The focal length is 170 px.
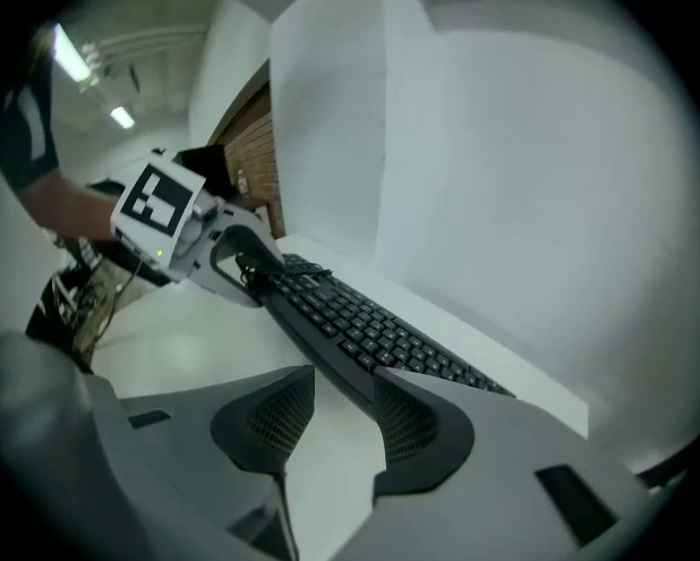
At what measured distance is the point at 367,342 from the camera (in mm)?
160

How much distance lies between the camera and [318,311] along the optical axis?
188mm

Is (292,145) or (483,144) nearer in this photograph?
(483,144)

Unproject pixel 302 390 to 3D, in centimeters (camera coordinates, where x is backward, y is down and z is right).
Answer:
(-9.8, 7.2, -3.0)

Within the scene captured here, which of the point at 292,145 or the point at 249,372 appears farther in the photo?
the point at 292,145

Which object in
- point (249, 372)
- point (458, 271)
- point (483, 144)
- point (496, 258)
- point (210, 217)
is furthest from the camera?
point (458, 271)

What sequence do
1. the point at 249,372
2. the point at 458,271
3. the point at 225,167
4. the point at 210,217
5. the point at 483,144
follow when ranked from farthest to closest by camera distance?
the point at 225,167 > the point at 458,271 > the point at 483,144 > the point at 249,372 > the point at 210,217

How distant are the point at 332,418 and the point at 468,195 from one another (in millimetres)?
472

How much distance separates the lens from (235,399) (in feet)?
0.186

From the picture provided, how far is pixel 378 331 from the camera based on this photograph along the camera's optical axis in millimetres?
179

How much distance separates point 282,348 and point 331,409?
10.6 cm

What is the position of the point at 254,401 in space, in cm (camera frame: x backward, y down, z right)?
(-6.0, 5.3, -4.2)

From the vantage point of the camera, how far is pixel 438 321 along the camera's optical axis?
0.278 meters

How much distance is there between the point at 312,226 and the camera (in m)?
0.468

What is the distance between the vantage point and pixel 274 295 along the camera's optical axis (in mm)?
198

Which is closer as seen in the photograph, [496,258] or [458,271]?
[496,258]

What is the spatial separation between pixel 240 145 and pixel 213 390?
5.748ft

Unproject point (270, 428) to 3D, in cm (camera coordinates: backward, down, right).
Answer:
(-6.4, 7.4, -3.9)

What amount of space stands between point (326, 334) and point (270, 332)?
13.0 centimetres

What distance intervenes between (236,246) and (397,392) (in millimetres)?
258

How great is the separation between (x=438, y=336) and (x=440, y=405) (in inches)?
9.06

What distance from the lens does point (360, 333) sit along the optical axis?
169 mm

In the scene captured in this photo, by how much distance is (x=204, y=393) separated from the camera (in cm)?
5.4
